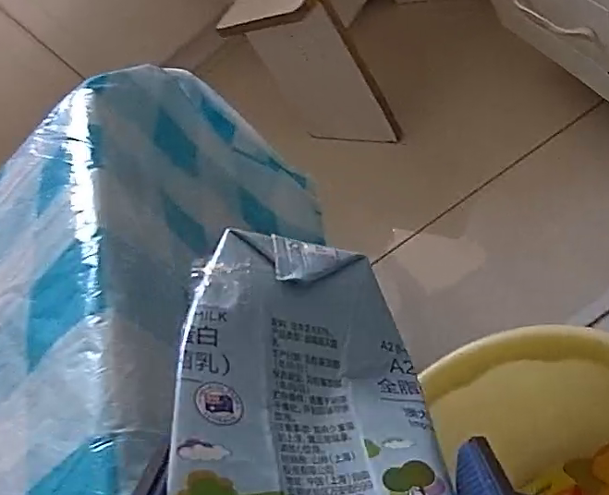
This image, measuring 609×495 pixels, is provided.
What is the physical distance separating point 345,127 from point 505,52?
0.270 metres

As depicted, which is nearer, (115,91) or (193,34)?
(115,91)

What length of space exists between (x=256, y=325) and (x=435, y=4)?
3.180 feet

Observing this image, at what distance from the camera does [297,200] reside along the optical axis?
0.605 meters

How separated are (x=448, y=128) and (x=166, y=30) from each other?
2.507 feet

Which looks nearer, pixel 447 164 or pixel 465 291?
pixel 465 291

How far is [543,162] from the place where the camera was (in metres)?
0.647

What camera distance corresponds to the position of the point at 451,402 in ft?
1.054

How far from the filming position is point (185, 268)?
1.032 feet

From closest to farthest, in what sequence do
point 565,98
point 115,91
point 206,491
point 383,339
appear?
1. point 206,491
2. point 383,339
3. point 115,91
4. point 565,98

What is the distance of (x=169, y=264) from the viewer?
0.293 meters

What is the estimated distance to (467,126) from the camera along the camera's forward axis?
74.4cm

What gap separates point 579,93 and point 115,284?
25.75 inches

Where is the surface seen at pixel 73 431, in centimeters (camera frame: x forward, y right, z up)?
(18.2, -8.3, -6.3)

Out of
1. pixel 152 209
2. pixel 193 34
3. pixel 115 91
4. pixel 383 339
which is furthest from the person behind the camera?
pixel 193 34

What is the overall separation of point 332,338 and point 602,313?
488mm

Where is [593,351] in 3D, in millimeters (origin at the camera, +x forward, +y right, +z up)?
(271, 153, -52)

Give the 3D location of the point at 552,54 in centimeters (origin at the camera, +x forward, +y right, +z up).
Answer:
(59.3, 28.3, 23.1)

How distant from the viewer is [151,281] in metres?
0.259

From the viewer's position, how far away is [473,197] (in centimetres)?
67.9

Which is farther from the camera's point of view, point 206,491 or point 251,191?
point 251,191

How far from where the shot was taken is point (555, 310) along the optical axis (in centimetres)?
54.6

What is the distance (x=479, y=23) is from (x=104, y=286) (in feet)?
2.668
